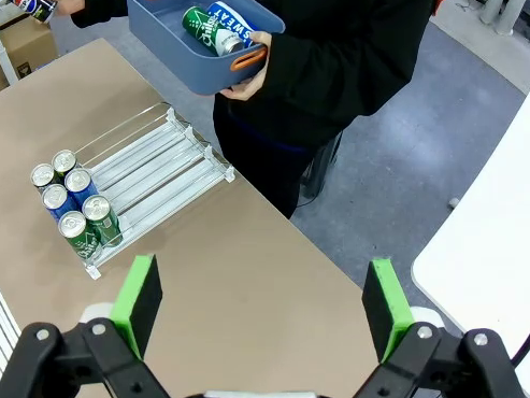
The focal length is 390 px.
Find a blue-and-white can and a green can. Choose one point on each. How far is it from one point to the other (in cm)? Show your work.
Blue-and-white can: at (231, 19), depth ~ 68.2 cm
Green can: at (203, 25), depth ~ 67.9 cm
Offset across the image ~ 5.2 cm
Depth offset = 68.2 - 67.9 = 0.3 cm
Straight-line distance = sqrt(offset across the image**2 + depth offset**2) = sqrt(5.2**2 + 0.3**2) = 5.2 cm
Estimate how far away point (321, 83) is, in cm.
66.1
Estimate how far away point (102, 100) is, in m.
0.97
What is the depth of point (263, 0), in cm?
70.5
